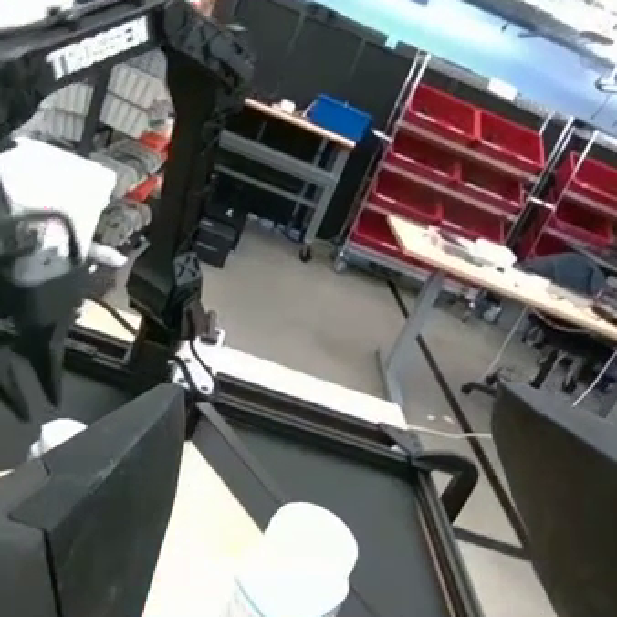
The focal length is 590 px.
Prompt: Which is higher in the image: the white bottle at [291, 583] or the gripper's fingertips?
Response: The gripper's fingertips

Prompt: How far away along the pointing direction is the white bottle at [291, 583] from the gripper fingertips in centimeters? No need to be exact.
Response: 9 cm

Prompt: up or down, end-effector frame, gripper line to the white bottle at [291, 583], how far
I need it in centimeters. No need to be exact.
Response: Down 14 cm

